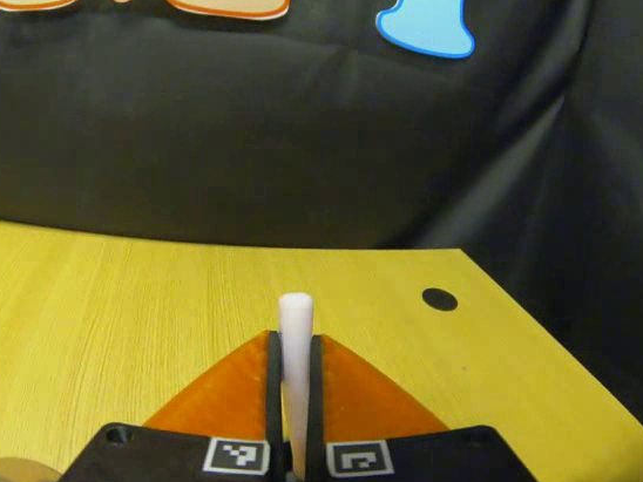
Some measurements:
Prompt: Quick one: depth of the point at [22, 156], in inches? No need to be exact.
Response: about 14 in

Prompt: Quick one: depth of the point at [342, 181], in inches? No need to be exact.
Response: about 21 in

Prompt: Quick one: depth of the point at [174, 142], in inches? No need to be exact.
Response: about 17 in

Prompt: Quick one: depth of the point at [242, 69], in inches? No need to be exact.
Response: about 15 in

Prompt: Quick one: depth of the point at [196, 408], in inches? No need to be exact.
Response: about 4 in

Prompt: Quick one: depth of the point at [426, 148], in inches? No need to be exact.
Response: about 21 in

